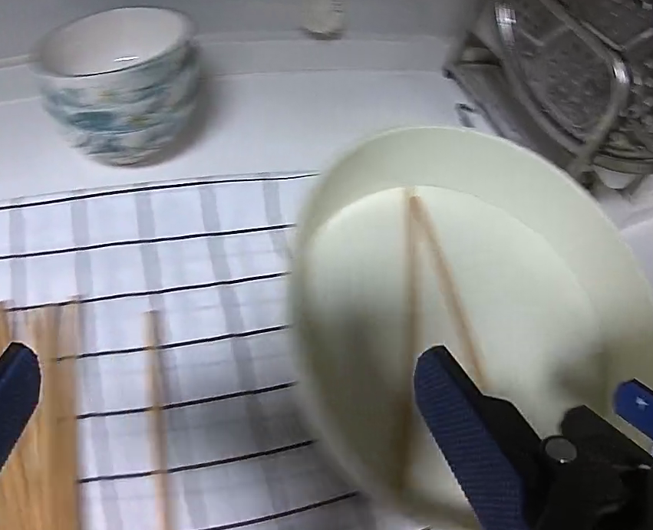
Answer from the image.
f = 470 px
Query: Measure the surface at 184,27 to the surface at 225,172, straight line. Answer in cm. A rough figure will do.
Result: Around 12 cm, point to point.
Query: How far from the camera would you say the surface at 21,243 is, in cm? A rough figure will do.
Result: Estimated at 28 cm.
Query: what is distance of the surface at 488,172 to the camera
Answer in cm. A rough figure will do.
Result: Maybe 37 cm.
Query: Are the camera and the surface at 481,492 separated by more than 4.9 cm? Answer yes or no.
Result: yes
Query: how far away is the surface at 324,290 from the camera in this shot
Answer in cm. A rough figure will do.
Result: That's 30 cm.
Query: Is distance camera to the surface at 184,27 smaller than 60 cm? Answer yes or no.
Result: yes
